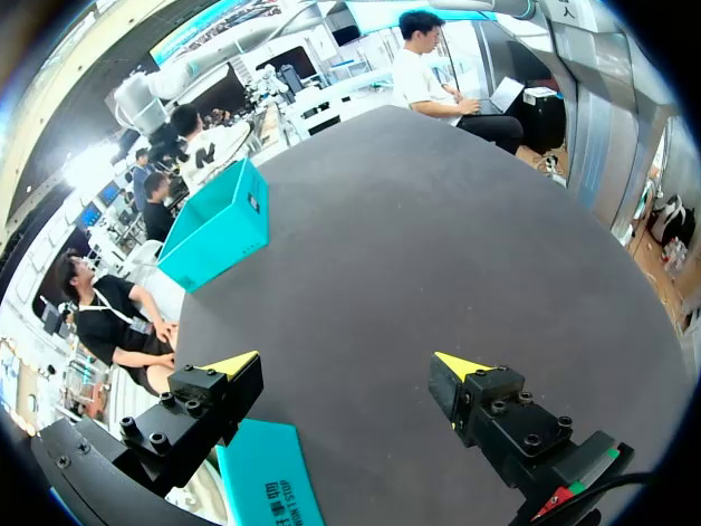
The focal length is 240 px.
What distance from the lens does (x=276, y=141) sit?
2.365m

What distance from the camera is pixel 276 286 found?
45.2cm

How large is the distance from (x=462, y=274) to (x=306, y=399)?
29.1cm

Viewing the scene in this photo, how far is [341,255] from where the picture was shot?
0.439 meters

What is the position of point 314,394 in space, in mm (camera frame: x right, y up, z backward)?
(-50, -185, -293)

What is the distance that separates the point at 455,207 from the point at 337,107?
396.0 cm

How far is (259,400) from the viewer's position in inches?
12.20

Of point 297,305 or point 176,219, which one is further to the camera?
point 176,219

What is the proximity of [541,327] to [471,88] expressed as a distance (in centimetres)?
209.3

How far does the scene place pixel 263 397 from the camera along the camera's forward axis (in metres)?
0.312

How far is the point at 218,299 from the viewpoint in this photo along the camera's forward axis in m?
0.498

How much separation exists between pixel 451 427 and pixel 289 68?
3822 mm

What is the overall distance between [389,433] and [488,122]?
4.562ft

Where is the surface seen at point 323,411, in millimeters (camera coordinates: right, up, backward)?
(-36, -201, -273)

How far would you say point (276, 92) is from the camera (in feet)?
8.903

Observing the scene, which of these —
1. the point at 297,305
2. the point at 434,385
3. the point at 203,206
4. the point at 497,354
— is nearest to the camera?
the point at 434,385

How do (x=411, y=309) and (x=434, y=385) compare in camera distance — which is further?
(x=411, y=309)

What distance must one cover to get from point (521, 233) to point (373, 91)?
523.9cm

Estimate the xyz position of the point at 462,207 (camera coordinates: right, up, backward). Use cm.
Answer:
(21.1, 10.6, -40.2)

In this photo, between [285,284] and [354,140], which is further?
[354,140]

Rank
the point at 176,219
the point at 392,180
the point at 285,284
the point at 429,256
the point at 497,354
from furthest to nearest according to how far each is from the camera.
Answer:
the point at 176,219 > the point at 392,180 > the point at 285,284 > the point at 429,256 > the point at 497,354

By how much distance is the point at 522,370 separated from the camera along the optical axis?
0.692ft

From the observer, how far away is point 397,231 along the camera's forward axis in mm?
424
